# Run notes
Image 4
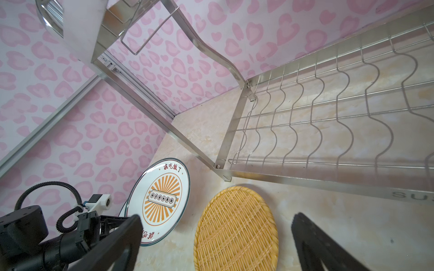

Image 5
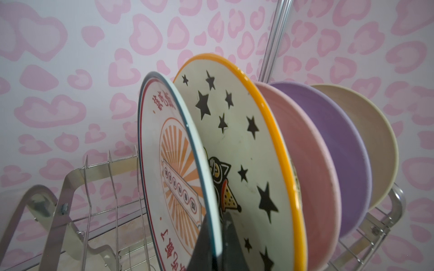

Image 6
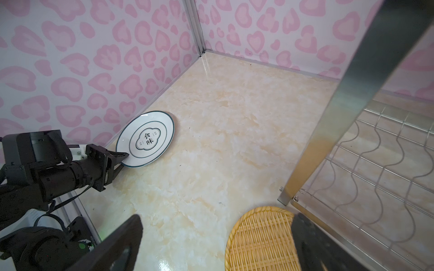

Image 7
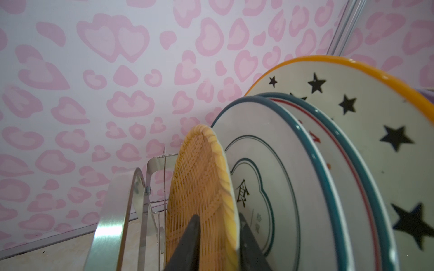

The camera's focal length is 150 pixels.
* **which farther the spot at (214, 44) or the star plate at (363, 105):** the spot at (214, 44)
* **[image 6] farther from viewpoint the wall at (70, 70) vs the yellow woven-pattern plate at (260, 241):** the wall
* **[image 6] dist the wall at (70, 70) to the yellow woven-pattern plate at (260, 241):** 0.658 m
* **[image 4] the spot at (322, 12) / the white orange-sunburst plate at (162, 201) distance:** 0.636 m
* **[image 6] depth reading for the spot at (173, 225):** 0.351 m
